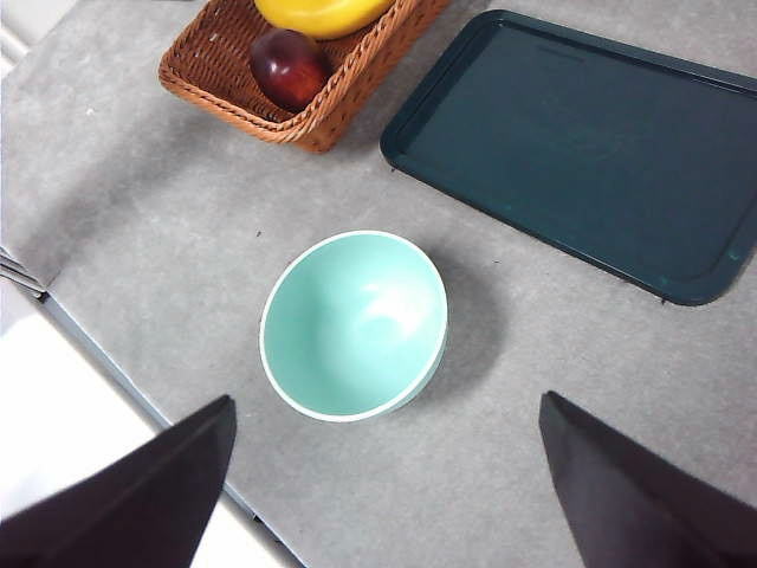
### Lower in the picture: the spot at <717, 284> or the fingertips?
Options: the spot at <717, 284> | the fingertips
the fingertips

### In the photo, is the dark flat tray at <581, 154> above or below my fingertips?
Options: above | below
above

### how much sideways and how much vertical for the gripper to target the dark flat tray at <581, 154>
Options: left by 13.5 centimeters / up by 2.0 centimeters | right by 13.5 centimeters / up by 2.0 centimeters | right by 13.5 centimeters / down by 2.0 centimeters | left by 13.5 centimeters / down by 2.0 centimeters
right by 13.5 centimeters / up by 2.0 centimeters

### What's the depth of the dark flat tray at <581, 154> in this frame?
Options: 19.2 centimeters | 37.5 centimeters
37.5 centimeters

